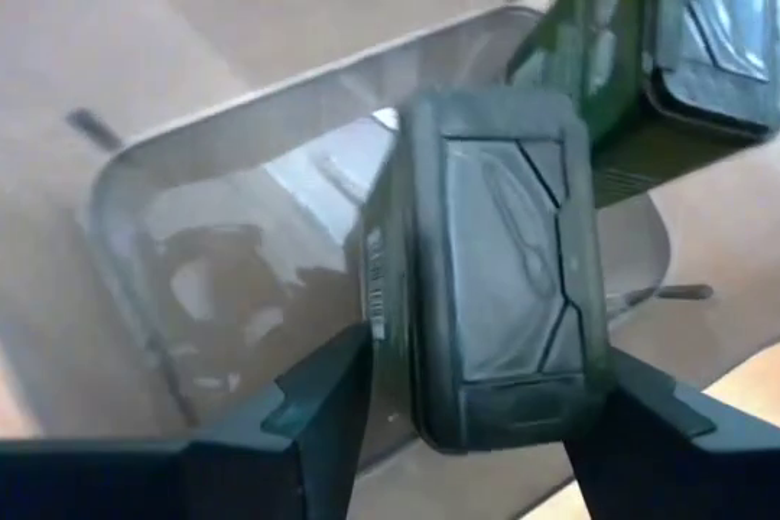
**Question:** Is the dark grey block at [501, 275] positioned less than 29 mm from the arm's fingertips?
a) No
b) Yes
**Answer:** a

